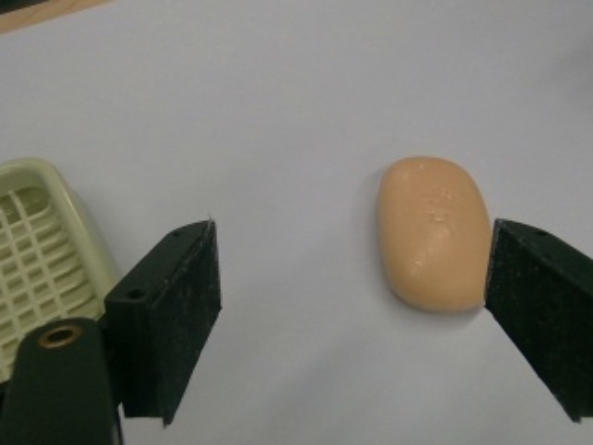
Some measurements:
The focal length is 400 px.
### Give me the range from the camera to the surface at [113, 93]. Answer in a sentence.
From the look of it, the surface at [113, 93] is 28 cm from the camera.

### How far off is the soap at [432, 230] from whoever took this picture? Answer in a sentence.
The distance from the camera to the soap at [432, 230] is 19 cm.

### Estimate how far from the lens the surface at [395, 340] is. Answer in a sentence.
Looking through the camera, the surface at [395, 340] is about 18 cm away.

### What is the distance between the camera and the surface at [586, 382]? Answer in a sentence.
The surface at [586, 382] has a depth from the camera of 7 cm.

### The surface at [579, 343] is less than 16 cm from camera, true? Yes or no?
yes

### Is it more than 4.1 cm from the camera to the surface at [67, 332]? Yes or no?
yes

